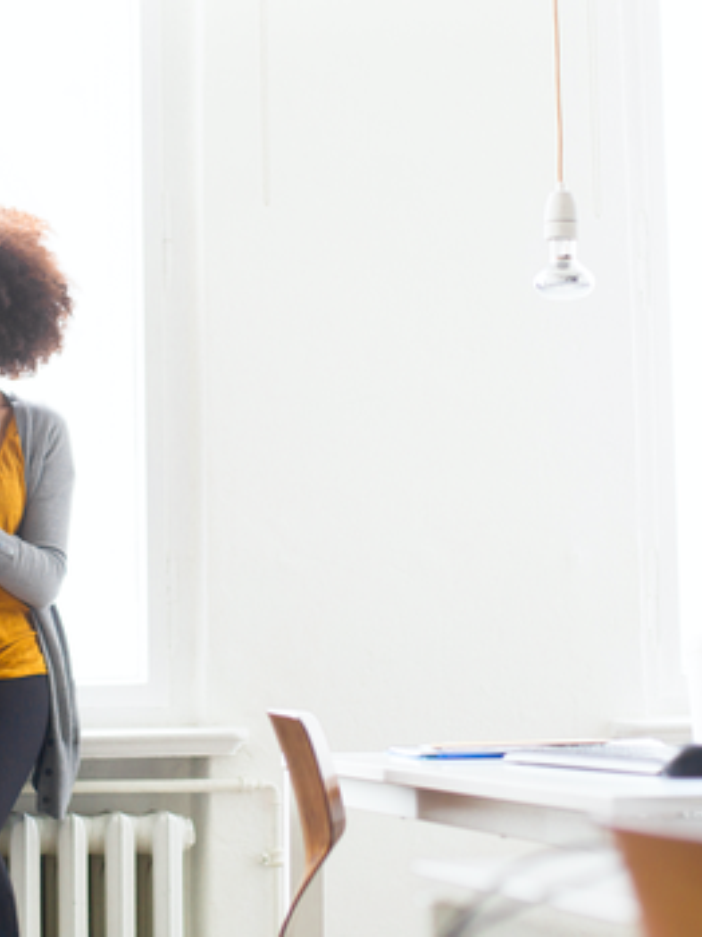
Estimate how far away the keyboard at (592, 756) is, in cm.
141.8
